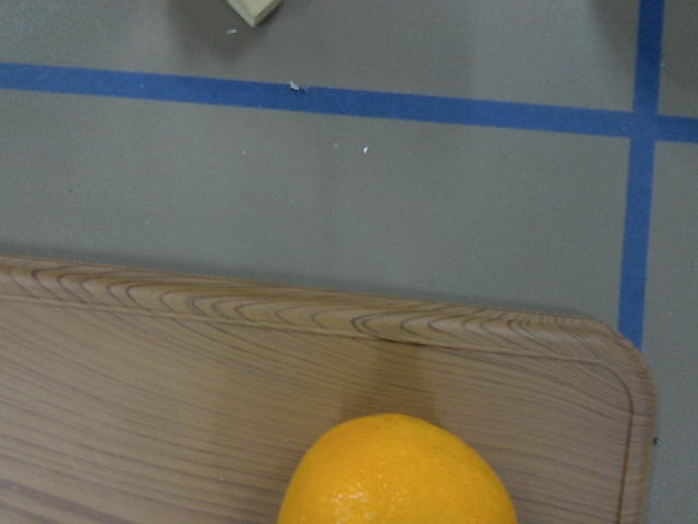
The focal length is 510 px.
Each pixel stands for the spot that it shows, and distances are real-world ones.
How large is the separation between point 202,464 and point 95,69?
0.506ft

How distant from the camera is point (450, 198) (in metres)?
0.196

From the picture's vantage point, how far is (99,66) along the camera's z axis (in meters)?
0.193

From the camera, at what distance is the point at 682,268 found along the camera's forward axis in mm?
198

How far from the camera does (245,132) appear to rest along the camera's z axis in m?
0.195

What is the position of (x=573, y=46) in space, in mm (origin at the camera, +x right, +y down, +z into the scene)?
(87, -84, 196)

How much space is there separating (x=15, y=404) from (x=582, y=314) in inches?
8.47

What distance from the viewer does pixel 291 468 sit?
185mm

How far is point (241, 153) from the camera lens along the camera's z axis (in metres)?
0.195

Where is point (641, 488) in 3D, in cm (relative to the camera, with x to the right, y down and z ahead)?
(11.0, 8.4, 19.0)

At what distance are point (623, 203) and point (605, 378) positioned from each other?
6.8 centimetres

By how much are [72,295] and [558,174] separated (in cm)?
18.8

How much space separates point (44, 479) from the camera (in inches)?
7.22

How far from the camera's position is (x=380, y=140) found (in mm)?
196

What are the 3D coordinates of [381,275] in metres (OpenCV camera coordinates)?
(0.012, 0.004, 0.196)

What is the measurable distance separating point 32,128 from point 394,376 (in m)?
0.167

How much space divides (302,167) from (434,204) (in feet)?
0.174

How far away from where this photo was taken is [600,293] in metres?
0.198
